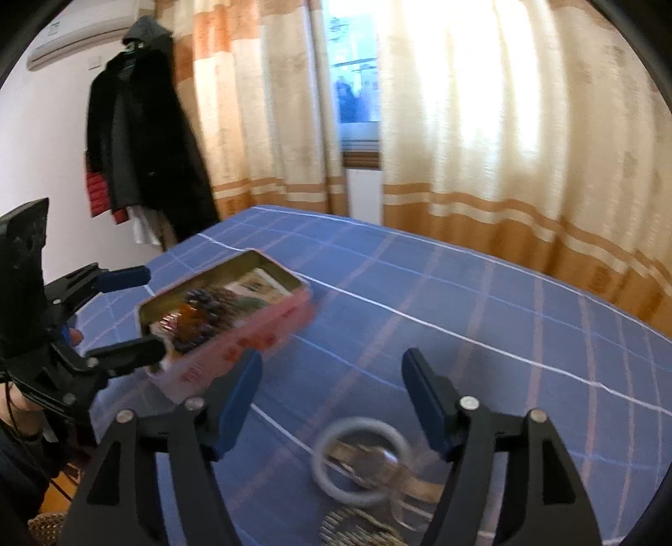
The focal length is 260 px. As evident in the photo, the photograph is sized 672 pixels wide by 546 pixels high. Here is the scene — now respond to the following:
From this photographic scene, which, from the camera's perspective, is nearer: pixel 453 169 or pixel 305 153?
pixel 453 169

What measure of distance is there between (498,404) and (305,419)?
178 millimetres

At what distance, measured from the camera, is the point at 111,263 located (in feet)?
3.330

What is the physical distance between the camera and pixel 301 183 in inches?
33.36

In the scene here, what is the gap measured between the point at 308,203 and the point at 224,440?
885 mm

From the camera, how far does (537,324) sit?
9.62 inches

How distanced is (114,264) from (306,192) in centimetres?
110.8

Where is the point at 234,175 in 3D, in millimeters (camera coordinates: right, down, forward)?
(-432, -513, 1060)

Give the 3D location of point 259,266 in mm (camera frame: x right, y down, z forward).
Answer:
(-107, -31, 394)

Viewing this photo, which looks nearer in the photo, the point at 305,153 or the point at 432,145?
the point at 432,145

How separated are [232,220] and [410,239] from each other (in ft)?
1.451

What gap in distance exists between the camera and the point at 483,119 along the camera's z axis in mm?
458

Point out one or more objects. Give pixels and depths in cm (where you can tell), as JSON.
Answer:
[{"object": "white bangle", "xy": [357, 460]}, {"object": "beaded chain", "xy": [357, 531]}, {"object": "table", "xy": [504, 319], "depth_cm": 26.3}, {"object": "metal watch", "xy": [378, 464], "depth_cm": 15.6}]

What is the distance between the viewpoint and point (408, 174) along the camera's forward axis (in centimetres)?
70.3

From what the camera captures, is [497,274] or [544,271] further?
[544,271]

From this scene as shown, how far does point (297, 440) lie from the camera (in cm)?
18.4

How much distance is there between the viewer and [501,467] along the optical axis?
13.3 cm

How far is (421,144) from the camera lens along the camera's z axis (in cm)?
64.4
